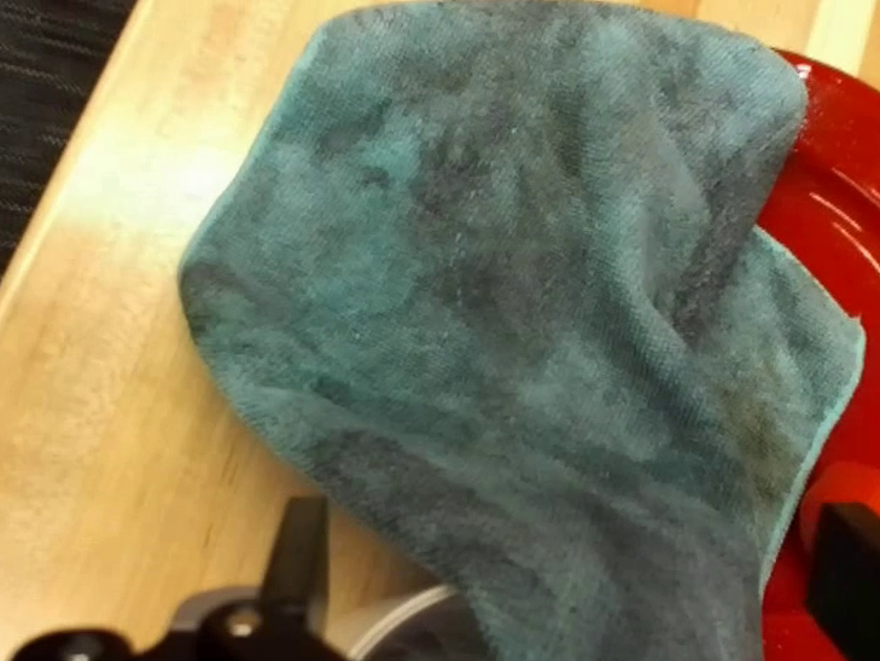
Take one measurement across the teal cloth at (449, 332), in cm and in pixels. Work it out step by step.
True span ~ 25.2 cm
Edge pixels: (184, 259), (826, 437)
Span in the image = sqrt((826 - 184)**2 + (437 - 259)**2) = 666 px
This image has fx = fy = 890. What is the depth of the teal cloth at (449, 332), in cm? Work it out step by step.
Distance from the camera = focal length * true span / span in the image = 890 * 25.2 / 666 = 33.7 cm
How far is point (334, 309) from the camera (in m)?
0.310
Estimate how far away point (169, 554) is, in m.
0.301
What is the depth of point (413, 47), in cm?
32.6
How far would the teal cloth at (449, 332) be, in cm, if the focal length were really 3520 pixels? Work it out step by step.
Distance from the camera = focal length * true span / span in the image = 3520 * 25.2 / 666 = 133.2 cm
